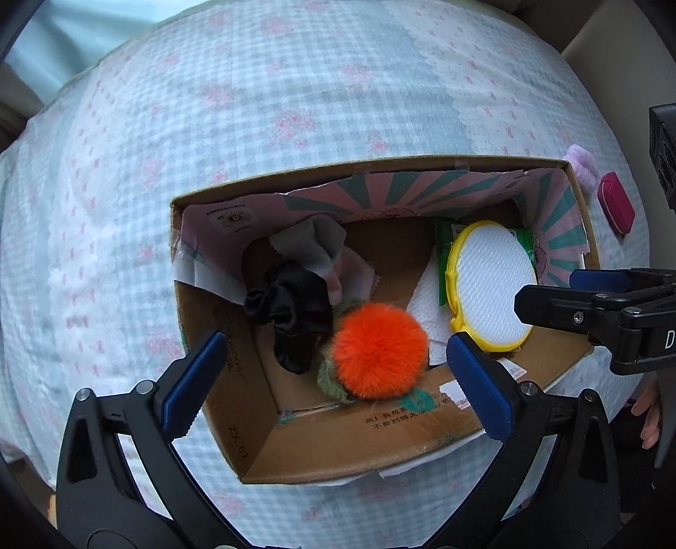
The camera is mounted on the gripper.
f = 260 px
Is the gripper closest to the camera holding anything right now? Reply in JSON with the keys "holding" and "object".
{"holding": false, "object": null}
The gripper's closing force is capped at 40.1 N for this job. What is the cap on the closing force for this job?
40.1 N
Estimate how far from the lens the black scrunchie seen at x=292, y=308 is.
16.0 cm
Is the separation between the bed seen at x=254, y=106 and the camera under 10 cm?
no
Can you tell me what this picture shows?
A robot-style gripper is held above an open cardboard box of small items, including a fluffy orange ball, a black satiny scrunchie and a yellow-rimmed oval object, on a checked floral cloth.
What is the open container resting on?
It is resting on a blue-and-white checked cloth with pink flowers.
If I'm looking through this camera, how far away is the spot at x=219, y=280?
15.9 cm
